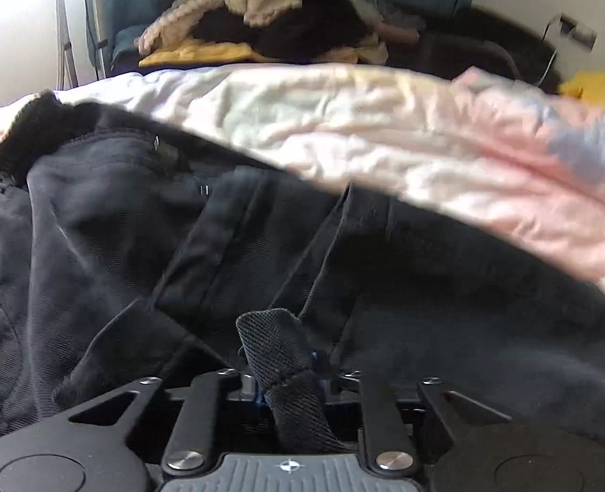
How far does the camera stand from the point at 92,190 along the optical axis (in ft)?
0.642

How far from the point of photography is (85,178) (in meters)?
0.208

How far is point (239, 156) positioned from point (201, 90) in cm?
14.4

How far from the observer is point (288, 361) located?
0.105m

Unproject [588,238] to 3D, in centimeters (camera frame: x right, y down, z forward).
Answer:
(32.1, -1.6, 30.7)

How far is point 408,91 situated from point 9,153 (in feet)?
1.441

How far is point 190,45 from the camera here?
912 millimetres

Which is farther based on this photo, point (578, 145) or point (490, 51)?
point (490, 51)

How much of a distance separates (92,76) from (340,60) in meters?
0.829

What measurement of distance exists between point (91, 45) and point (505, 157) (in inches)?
46.59

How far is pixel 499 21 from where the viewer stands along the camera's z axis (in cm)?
117.4

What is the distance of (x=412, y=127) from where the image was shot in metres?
0.376

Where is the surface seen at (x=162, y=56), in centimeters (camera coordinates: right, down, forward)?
(-38.9, -54.8, 85.9)

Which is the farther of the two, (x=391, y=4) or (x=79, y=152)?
(x=391, y=4)

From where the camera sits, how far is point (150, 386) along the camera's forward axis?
0.085 m

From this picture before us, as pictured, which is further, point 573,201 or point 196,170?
point 573,201

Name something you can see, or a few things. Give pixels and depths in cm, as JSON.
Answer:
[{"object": "pastel bed sheet", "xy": [390, 121], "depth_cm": 37.2}]

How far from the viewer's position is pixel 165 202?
0.700 feet
